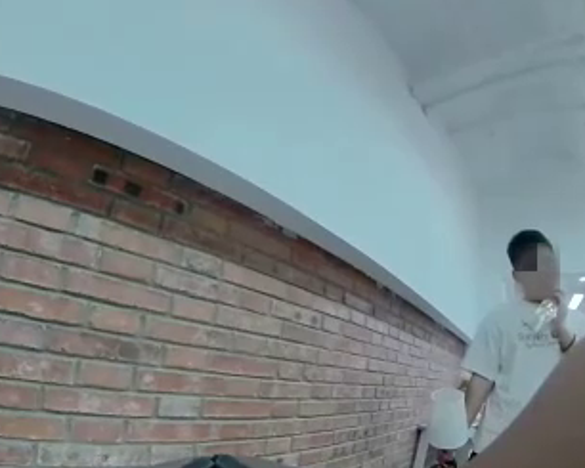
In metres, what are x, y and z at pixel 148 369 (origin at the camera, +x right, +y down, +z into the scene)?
(-0.291, 0.270, 0.491)

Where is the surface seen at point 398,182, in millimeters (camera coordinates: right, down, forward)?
(459, -232, 1320)

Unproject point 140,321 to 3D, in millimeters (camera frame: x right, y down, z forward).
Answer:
(-305, 168, 509)

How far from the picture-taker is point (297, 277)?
89.5cm

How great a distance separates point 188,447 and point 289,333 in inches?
17.14

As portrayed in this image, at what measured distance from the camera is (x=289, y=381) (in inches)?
30.97

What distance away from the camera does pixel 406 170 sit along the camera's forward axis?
1.44 meters

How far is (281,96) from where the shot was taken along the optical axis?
812 mm

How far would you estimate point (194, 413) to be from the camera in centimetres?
53.8

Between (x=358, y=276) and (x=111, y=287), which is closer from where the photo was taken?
(x=111, y=287)

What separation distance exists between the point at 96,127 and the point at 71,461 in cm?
65.1

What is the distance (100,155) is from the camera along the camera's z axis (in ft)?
1.75

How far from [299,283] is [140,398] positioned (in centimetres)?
57.3

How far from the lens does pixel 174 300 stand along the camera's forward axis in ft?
1.90

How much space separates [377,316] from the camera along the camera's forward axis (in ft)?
4.10

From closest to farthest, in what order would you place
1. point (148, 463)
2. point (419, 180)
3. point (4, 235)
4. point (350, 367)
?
point (4, 235)
point (148, 463)
point (350, 367)
point (419, 180)

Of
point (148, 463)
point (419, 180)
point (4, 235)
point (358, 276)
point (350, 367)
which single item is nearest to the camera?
point (4, 235)

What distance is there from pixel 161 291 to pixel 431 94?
7.069ft

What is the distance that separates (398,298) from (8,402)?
60.75 inches

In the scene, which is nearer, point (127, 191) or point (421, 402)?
point (127, 191)

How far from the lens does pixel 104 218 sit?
1.669 feet

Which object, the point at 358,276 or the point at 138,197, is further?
the point at 358,276

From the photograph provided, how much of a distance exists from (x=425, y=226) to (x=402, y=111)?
0.64m
